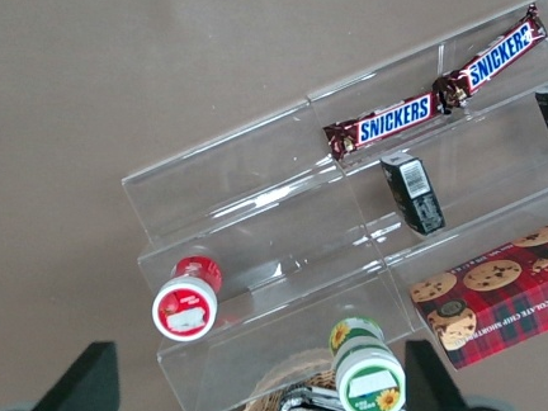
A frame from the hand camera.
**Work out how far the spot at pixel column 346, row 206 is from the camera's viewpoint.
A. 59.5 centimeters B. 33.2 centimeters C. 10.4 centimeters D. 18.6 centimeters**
A

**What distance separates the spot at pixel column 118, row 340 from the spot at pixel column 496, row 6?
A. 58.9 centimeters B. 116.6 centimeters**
A

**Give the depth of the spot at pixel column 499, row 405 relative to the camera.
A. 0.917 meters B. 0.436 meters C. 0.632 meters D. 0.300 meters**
C

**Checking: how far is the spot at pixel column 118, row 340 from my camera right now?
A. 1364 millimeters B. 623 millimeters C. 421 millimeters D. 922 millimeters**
B

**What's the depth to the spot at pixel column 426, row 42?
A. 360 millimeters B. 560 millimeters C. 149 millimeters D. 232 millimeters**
B

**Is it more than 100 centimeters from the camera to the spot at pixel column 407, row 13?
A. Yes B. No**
B

